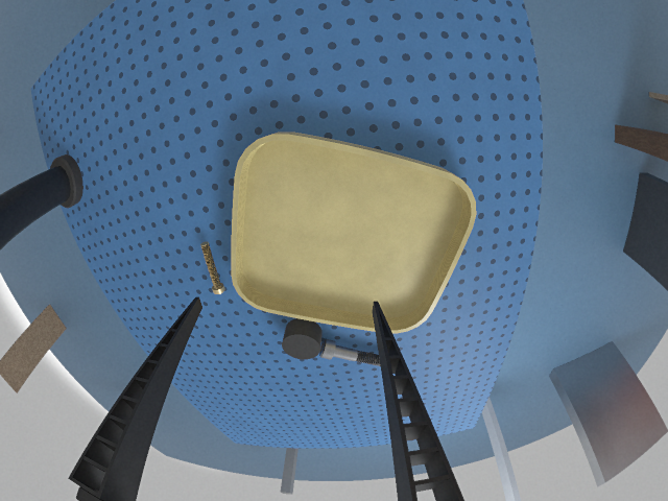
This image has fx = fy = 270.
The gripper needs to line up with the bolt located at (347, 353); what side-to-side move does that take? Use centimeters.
5.1 centimeters to the right
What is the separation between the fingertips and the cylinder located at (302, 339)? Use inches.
approx. 9.6 inches
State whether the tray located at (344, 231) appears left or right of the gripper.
right
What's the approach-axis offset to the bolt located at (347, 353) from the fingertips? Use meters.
approx. 0.154 meters
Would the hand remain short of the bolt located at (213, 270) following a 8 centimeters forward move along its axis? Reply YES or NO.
YES
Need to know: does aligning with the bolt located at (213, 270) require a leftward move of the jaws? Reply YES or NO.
YES
